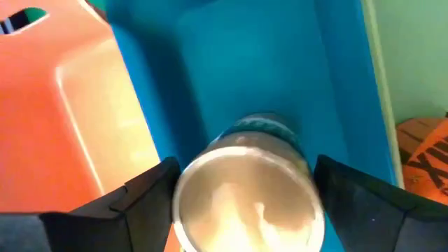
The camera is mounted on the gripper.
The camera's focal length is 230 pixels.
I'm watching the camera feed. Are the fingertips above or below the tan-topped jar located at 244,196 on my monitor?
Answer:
The fingertips appear above the tan-topped jar located at 244,196 in the photo.
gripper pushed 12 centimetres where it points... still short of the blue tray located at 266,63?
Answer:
No
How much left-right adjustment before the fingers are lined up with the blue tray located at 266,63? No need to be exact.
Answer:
Something like 2 centimetres to the right.
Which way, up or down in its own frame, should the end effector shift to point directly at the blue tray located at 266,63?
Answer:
It's up.
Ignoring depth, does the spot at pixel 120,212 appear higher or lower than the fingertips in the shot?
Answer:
In the shot, the spot at pixel 120,212 appears lower than the fingertips.
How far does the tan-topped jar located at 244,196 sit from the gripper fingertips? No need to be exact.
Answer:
My estimate: 3 centimetres.
